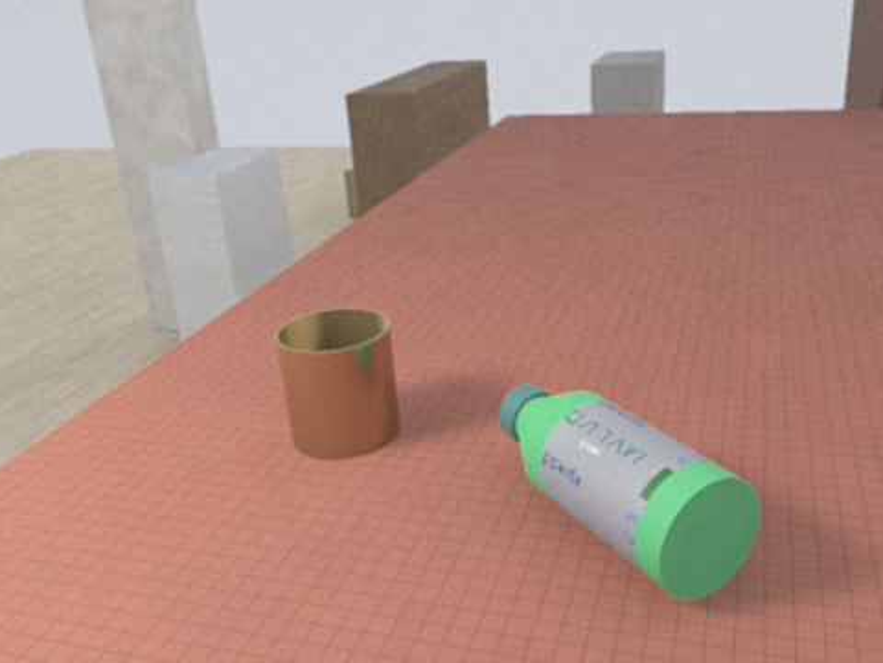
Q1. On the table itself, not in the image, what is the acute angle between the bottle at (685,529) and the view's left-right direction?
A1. About 62 deg

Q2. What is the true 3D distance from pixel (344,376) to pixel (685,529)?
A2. About 201 mm

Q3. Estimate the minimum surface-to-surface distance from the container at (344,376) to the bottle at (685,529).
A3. About 68 mm

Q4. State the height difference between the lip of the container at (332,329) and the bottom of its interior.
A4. About 56 mm

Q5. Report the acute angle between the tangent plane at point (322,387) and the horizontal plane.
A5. About 90 deg

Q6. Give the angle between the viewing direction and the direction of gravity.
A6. About 68 deg

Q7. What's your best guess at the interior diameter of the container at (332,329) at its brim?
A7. About 60 mm

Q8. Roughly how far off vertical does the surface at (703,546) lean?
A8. About 0 deg

